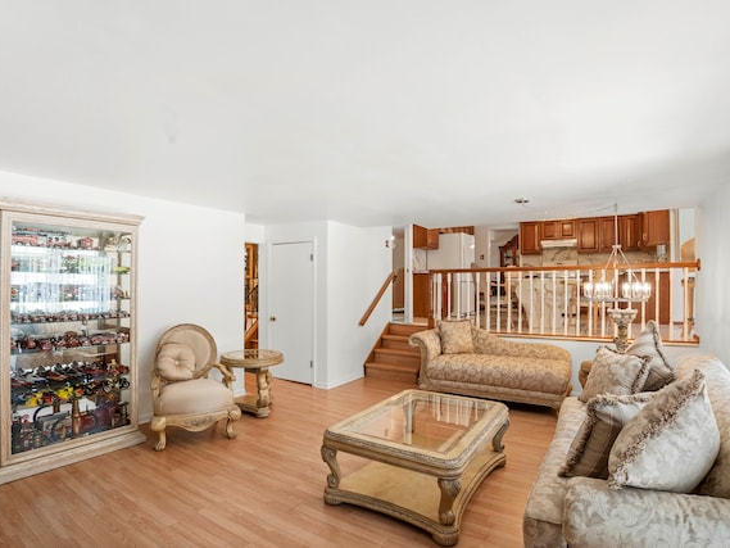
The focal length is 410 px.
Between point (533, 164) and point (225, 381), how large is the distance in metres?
3.41

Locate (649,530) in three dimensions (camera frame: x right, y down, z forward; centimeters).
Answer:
(94, 85, 137)

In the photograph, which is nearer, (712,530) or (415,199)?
(712,530)

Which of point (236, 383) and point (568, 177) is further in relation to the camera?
point (236, 383)

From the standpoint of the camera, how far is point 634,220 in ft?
24.7

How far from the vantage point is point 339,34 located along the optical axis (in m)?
1.42

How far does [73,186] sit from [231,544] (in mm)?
3145

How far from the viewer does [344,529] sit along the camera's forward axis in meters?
2.30

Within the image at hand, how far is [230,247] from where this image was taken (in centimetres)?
488

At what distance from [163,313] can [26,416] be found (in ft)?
4.55

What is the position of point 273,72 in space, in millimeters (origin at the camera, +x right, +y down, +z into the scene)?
(-377, -831, 1678)

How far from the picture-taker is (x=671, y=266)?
4571 millimetres

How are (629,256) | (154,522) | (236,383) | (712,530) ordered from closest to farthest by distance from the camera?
(712,530) < (154,522) < (236,383) < (629,256)

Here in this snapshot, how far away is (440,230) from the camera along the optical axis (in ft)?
28.7

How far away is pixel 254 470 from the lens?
9.81 ft

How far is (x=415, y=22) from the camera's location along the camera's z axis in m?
1.37

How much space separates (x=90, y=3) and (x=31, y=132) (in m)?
1.52

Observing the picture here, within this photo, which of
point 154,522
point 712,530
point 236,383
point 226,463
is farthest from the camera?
point 236,383

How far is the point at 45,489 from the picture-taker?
269 cm

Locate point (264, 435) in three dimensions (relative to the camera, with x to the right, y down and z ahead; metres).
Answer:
(-0.91, 1.46, 3.68)

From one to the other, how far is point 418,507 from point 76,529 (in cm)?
193

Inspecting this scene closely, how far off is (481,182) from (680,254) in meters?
4.90

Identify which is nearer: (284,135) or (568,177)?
(284,135)
